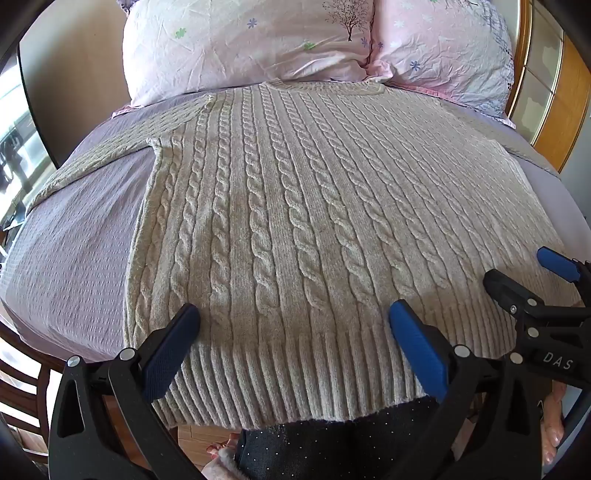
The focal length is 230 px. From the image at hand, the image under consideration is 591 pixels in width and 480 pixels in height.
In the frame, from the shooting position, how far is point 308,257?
0.132 m

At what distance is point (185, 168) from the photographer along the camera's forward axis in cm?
18.4

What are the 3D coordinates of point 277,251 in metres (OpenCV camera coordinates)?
(-0.010, 0.006, 0.133)

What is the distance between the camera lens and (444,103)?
34.1 cm

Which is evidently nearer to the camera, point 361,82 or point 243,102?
point 243,102

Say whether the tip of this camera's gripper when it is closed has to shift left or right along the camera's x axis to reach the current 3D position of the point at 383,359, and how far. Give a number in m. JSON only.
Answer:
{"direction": "right", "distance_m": 0.044}

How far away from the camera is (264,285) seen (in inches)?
4.72

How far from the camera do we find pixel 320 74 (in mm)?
342

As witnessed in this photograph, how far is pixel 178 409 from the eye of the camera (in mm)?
80

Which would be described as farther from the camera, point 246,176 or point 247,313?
point 246,176

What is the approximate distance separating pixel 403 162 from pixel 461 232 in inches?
3.53

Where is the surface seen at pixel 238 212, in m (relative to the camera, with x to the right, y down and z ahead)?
(-0.038, -0.020, 0.152)

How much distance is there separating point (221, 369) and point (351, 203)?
13.4cm

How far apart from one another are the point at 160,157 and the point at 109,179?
7.7 centimetres

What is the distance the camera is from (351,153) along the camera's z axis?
0.199 metres

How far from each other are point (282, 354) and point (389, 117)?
306 millimetres

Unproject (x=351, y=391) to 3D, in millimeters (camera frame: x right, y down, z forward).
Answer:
(27, 71, 89)

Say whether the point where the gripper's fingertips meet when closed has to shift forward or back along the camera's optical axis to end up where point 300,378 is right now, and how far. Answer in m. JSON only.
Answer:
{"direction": "back", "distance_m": 0.037}

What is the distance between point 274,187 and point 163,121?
0.818 feet

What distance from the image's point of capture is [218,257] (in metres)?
0.129

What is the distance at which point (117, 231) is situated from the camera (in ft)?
0.481

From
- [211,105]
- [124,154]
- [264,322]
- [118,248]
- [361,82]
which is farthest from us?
[361,82]

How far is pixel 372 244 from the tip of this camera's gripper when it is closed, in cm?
5.9

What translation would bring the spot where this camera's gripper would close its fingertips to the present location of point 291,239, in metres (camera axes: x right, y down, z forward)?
(-0.001, -0.036, 0.009)

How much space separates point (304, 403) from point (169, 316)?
82 mm

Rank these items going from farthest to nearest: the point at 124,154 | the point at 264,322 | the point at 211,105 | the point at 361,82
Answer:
1. the point at 361,82
2. the point at 211,105
3. the point at 124,154
4. the point at 264,322

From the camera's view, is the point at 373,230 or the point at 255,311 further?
the point at 373,230
